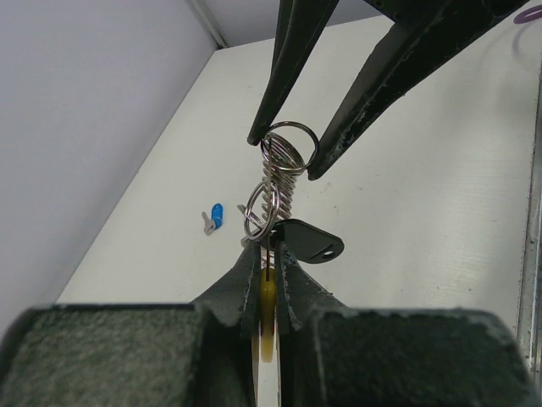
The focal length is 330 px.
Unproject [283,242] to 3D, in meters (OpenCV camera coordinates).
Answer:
(0.005, 0.015, 0.140)

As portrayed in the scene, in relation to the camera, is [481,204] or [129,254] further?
[129,254]

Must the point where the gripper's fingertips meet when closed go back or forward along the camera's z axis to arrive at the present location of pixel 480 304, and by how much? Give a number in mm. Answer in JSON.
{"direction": "forward", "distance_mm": 172}

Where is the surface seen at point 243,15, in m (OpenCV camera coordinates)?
(-0.071, -0.484, 0.835)

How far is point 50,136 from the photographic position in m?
0.610

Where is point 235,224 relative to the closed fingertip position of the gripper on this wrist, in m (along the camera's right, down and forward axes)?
(-0.056, 0.009, 0.374)

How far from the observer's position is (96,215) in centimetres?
69.2

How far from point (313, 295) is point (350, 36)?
0.684 meters

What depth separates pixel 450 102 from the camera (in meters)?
0.462

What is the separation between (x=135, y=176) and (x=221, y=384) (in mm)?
759

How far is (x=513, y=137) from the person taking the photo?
1.295ft

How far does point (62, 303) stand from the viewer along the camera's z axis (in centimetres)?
61.7

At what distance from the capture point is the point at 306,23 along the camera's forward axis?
0.099 m

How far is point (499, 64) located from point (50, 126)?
0.745 m

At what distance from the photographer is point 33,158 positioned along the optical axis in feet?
1.941

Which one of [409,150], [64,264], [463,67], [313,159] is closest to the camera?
[313,159]

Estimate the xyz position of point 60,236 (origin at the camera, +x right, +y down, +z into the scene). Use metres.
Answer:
(-0.411, 0.057, 0.640)

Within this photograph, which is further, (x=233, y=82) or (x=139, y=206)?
(x=233, y=82)

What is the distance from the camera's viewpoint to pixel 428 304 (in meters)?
0.342

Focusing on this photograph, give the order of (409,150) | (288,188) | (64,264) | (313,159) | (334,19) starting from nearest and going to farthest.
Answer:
1. (313,159)
2. (288,188)
3. (409,150)
4. (64,264)
5. (334,19)

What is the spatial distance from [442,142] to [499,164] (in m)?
0.073

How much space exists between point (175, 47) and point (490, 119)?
2.328 ft

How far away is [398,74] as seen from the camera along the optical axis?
0.100 metres

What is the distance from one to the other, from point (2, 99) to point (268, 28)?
0.594m

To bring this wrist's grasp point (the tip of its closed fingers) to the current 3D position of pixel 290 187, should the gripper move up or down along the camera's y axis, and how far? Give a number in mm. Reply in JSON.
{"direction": "up", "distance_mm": 27}

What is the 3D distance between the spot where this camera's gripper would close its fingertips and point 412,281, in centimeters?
26.9

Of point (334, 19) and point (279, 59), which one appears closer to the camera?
point (279, 59)
